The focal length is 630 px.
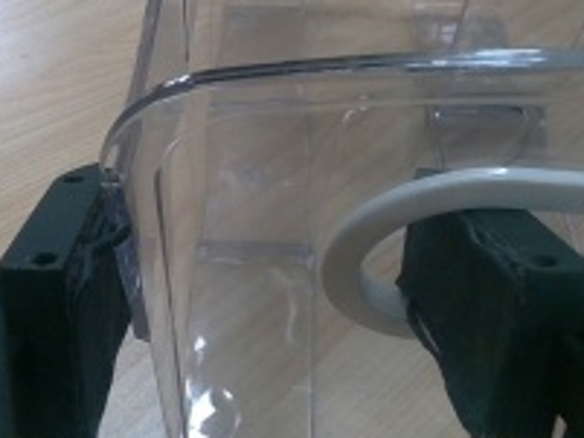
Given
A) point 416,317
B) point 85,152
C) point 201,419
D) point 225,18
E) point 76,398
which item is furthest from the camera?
point 225,18

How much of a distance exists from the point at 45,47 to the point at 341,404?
21.4cm

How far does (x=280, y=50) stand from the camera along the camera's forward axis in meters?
0.300

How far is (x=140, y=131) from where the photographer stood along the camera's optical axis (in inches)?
3.64

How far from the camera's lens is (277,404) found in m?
0.196

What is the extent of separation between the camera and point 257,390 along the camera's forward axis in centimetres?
19.8

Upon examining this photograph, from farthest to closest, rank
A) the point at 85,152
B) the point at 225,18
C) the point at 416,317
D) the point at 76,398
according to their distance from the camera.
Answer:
the point at 225,18, the point at 85,152, the point at 416,317, the point at 76,398

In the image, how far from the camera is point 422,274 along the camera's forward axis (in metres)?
0.105

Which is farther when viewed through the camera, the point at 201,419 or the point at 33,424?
the point at 201,419

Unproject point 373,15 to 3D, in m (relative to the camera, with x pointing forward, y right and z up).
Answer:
(0.317, 0.039, 0.100)

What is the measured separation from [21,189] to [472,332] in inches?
7.86

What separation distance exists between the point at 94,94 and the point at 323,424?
0.174 m

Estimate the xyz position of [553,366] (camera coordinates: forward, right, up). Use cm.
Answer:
(8.3, 3.3, -1.9)

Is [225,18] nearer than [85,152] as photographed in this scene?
No

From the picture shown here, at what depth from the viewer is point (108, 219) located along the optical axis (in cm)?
9.5

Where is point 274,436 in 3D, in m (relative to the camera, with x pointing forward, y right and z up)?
(0.191, -0.006, -0.066)

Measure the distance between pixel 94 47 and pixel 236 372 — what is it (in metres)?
0.179

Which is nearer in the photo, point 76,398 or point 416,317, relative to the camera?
point 76,398

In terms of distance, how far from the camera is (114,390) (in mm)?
194

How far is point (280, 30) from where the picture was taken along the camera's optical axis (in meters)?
0.306

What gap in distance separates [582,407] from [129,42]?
0.272 metres

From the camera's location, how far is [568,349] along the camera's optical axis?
8.1 cm
